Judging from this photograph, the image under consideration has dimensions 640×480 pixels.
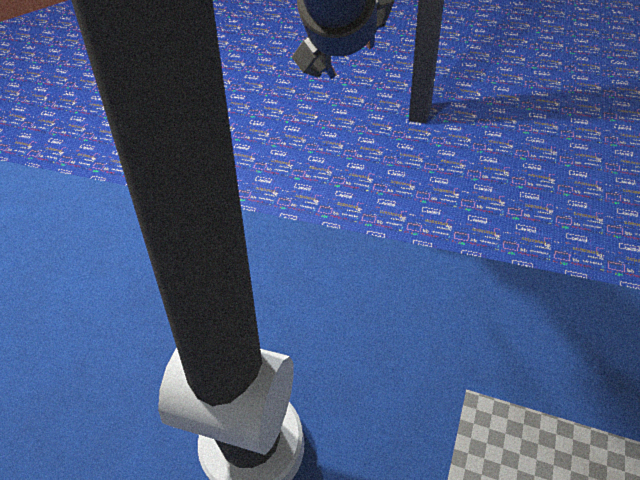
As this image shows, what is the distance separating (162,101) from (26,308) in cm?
61.8

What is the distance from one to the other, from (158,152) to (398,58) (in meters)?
2.321

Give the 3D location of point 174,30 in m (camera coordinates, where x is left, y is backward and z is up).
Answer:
(0.069, -0.251, 0.099)

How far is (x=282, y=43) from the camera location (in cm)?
257.4

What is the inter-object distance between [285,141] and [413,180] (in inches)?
21.13

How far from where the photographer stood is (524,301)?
0.714m

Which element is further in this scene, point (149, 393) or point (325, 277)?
point (325, 277)

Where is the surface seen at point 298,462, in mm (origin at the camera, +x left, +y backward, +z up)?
(24, -578, -243)

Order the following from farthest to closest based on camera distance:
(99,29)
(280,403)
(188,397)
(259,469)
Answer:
(259,469)
(280,403)
(188,397)
(99,29)

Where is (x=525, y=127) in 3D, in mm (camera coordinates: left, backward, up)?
(-798, -2054, 437)

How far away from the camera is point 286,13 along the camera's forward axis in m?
2.770

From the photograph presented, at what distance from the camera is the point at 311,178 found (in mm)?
1938

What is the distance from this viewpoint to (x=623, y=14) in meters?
2.560

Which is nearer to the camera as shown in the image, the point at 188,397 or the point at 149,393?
the point at 188,397

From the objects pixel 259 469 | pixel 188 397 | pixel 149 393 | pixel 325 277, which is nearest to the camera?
pixel 188 397

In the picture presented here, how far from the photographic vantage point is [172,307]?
1.237 feet

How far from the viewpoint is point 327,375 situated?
66.2 cm

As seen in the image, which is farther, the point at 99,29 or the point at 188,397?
the point at 188,397

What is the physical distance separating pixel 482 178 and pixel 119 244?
4.605 ft

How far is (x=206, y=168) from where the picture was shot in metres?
0.303

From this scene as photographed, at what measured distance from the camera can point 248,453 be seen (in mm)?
529

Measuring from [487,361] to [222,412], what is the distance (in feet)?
1.184

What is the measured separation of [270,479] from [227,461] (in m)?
0.051
